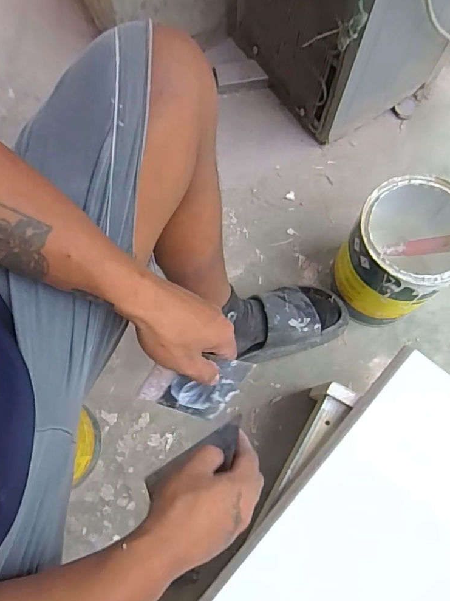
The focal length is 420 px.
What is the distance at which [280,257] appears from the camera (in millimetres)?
795

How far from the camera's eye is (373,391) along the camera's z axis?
0.520 m

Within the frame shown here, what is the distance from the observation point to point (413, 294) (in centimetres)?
59.0

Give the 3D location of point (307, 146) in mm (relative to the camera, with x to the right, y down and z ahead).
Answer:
(167, -308, 874)

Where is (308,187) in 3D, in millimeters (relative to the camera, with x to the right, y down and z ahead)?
(163, -219, 839)

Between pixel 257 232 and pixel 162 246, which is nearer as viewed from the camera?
pixel 162 246

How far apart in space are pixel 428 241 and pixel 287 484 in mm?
397

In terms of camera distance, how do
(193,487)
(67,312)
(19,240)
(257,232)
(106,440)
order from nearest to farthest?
(19,240) < (193,487) < (67,312) < (106,440) < (257,232)

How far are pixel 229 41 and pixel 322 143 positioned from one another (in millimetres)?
293

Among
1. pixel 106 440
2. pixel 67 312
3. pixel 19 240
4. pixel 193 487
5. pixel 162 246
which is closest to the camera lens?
pixel 19 240

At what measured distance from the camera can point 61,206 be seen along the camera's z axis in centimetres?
32.5

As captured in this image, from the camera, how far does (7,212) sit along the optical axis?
299mm

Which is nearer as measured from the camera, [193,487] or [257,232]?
[193,487]

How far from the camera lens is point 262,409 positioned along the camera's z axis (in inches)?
27.51

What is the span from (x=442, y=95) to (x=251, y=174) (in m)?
0.447

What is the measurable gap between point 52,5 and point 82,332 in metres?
0.975

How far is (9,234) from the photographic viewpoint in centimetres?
30.3

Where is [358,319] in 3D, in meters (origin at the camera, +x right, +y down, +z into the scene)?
(0.236, 0.035, 0.745)

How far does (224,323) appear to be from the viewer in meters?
0.395

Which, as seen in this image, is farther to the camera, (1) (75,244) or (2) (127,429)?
(2) (127,429)

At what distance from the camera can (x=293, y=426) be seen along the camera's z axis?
691 millimetres

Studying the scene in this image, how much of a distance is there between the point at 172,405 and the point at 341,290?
1.240 ft

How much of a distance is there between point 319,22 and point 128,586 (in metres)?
0.827
